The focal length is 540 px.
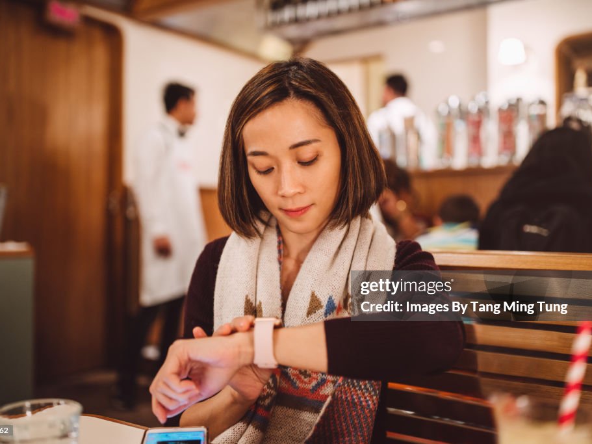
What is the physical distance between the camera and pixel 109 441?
78 centimetres

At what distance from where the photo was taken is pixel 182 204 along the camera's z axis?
3240 mm

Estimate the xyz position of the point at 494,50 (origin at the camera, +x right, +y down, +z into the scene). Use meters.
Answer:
(1.49, -1.29, 4.10)

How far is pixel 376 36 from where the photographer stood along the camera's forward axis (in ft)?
16.3

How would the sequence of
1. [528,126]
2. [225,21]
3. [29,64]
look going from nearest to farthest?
[528,126]
[29,64]
[225,21]

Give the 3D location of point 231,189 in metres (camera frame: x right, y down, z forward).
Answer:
(-0.13, -0.07, 1.10)

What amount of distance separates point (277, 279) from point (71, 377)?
3.07m

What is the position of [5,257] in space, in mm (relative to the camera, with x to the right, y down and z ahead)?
(-1260, 155, 2332)

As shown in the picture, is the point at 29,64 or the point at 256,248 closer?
the point at 256,248

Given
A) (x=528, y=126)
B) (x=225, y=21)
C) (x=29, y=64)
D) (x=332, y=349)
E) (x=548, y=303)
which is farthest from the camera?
(x=225, y=21)

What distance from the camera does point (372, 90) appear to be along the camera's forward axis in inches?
220

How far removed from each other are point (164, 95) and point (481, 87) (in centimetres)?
266

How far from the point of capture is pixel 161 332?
10.8ft

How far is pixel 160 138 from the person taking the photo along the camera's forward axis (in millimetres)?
3109

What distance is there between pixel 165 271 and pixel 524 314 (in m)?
2.41

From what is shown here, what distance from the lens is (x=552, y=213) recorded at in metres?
1.62

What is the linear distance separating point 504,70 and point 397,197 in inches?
76.4

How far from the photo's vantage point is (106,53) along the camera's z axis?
3.87 metres

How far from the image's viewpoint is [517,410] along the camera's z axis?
0.55 meters

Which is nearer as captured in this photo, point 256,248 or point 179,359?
point 179,359

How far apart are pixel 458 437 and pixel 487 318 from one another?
0.24 m

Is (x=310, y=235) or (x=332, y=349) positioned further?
(x=310, y=235)

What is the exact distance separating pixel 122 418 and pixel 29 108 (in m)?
1.99
